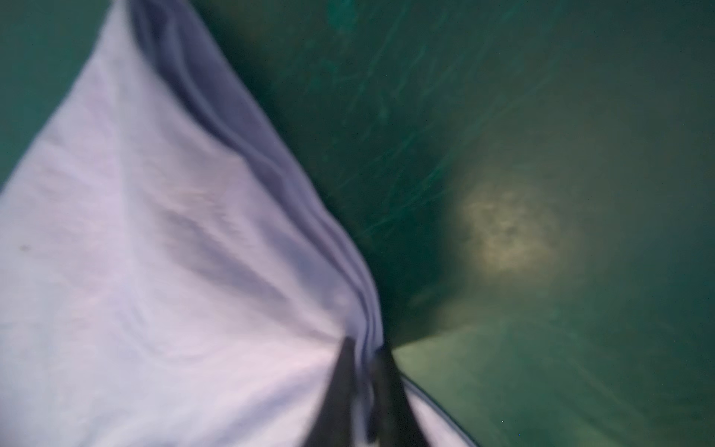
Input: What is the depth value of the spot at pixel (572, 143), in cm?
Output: 6 cm
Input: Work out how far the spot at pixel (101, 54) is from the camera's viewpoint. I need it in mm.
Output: 69 mm
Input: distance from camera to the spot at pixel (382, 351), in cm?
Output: 8 cm
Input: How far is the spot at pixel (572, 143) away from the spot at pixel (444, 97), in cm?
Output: 3 cm
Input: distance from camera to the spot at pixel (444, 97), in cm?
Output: 6 cm
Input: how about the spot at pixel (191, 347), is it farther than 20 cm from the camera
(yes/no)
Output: no
